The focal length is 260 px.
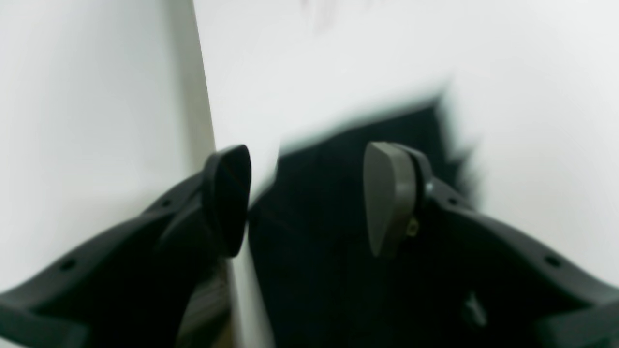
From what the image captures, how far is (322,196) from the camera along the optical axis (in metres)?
0.256

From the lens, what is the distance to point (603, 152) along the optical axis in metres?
0.162

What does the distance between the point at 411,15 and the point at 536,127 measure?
12.6cm

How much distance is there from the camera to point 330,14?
24.6 cm

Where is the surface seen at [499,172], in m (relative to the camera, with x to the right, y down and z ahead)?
(0.135, -0.003, 0.190)

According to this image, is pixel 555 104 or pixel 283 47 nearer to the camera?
pixel 555 104

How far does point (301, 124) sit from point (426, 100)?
11.9 cm

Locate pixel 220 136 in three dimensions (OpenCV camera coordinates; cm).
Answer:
(-11.6, -5.0, 32.5)

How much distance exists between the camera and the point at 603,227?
16.5 centimetres

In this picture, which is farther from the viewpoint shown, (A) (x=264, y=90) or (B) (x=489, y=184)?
(A) (x=264, y=90)

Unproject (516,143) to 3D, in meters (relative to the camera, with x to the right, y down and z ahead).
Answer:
(0.143, -0.023, 0.185)

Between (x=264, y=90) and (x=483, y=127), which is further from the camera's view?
(x=264, y=90)

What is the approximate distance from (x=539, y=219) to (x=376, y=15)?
203 millimetres

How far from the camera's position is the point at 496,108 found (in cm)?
18.9

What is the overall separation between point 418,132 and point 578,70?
4.06 inches

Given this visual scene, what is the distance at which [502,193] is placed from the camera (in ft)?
0.625

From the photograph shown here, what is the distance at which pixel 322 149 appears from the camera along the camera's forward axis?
259 mm

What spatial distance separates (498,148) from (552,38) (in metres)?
0.077

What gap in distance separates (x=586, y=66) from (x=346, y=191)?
18.6 cm

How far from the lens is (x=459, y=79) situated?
0.199 metres

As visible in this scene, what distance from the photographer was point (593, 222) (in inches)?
6.56
